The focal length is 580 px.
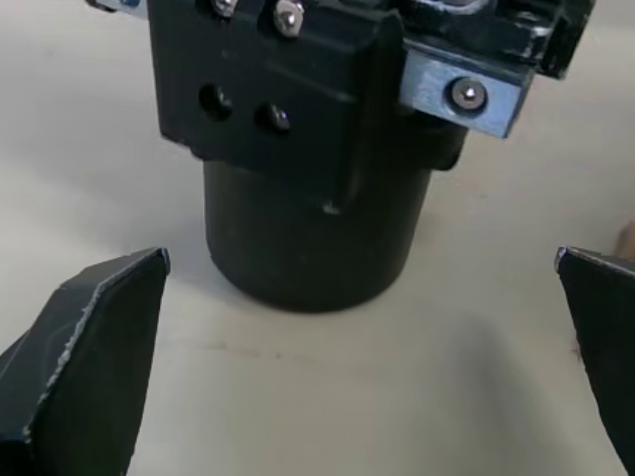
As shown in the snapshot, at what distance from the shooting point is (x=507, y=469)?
10.4cm

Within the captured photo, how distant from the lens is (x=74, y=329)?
67 millimetres

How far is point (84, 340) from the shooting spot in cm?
6.7

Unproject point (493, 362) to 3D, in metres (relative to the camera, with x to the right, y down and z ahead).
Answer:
(0.037, 0.026, 0.121)

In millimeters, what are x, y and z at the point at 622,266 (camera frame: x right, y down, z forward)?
(45, 4, 84)

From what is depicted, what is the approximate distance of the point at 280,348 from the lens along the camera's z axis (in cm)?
11.7

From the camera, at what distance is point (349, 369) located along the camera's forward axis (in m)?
0.11

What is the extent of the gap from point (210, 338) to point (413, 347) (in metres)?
0.04

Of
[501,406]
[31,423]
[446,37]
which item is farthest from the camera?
[501,406]

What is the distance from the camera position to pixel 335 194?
0.290ft

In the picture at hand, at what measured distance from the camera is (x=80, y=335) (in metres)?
0.07

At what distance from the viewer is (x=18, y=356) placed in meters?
0.06

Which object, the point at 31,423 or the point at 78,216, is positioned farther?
the point at 78,216

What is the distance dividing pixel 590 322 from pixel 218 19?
7.3 cm

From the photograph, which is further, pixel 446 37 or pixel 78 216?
pixel 78 216

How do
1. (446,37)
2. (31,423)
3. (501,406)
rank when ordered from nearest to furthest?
(31,423), (446,37), (501,406)

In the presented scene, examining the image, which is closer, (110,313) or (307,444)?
(110,313)

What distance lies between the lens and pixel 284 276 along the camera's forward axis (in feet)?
0.39

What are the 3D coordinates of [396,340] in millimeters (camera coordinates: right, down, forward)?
(16, 21, 121)

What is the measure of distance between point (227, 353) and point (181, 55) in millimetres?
58

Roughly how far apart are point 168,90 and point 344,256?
0.149 feet

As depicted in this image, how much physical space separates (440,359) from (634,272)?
4.8cm

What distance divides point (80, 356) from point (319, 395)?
0.05 metres
